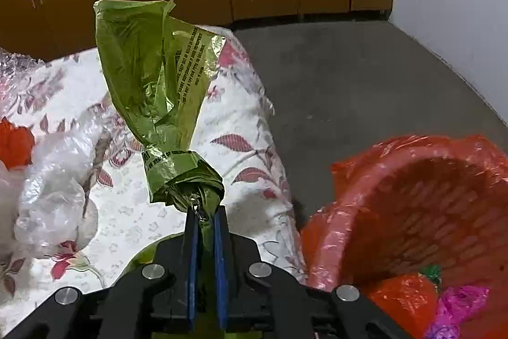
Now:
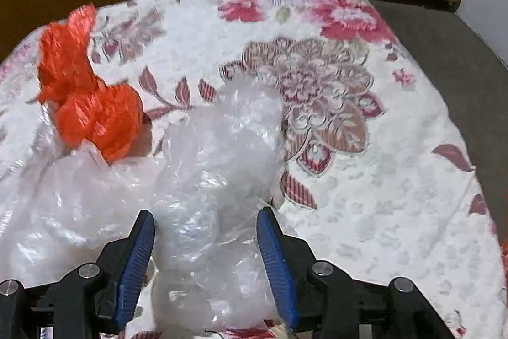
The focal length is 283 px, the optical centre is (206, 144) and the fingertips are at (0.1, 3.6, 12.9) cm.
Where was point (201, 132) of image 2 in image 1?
[50, 146]
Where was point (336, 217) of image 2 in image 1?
[122, 191]
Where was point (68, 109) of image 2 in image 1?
out of view
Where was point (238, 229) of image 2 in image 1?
[56, 192]
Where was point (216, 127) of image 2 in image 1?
[58, 143]
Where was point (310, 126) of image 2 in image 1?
[125, 139]
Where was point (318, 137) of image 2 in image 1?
[127, 145]
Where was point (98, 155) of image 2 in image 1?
[3, 166]
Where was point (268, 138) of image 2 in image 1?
[86, 147]
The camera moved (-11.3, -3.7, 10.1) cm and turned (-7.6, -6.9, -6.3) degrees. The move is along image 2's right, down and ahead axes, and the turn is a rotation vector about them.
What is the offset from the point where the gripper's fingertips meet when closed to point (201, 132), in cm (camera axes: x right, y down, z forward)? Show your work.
Match in image 1: (50, 146)
Lens distortion: too large to triangulate
Estimated depth ≈ 14.2 cm
Right of the camera = (x − centre x) × depth ÷ focal length = (201 − 206) × 14.2 ÷ 283 = -0.3 cm
Down from the camera = (y − centre y) × depth ÷ focal length = (132 − 144) × 14.2 ÷ 283 = -0.6 cm
Offset = (right, down, depth) − fingertips = (-0.3, -0.6, 14.2) − (0.1, 3.6, 12.9) = (-0.4, -4.2, 1.3) cm
Between the fingers? no
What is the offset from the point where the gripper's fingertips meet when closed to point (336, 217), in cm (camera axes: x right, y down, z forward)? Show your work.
Match in image 1: (122, 191)
Lens distortion: too large to triangulate
Estimated depth ≈ 13.5 cm
Right of the camera ≈ 6.9 cm
Down from the camera ≈ 3.8 cm
Offset = (right, down, depth) − fingertips = (6.9, 3.8, 13.5) − (0.1, 3.6, 12.9) = (6.8, 0.2, 0.6) cm
Between the fingers? no
